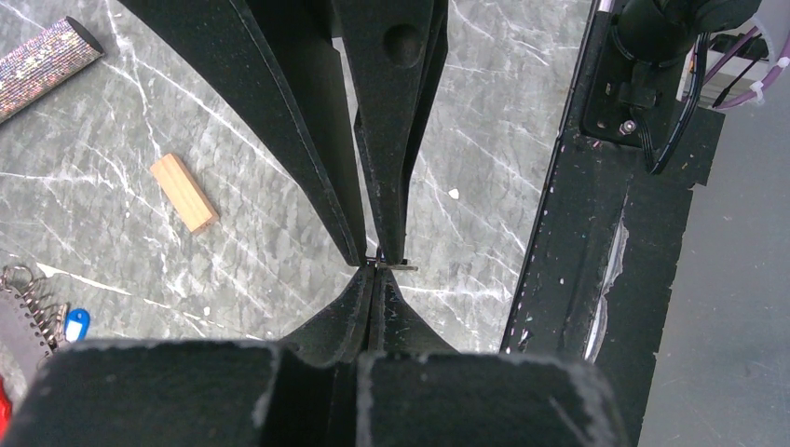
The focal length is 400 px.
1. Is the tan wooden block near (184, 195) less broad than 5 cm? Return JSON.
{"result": true}
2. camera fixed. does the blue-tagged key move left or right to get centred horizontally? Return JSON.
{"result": "right"}
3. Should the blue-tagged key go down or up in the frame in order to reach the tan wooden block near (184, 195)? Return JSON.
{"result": "up"}
